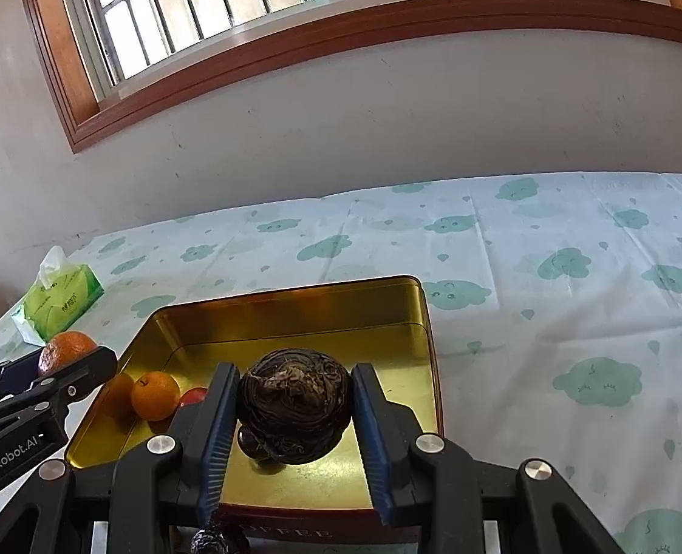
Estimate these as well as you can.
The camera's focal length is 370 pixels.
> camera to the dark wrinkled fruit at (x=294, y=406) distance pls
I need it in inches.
Around 4.1in.
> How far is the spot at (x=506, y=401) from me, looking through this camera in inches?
Around 8.6in.
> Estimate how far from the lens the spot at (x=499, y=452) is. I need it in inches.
Around 7.5in.
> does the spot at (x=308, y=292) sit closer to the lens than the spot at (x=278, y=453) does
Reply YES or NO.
NO.
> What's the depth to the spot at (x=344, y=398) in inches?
Around 4.3in.
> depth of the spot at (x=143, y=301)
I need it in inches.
Around 17.2in.
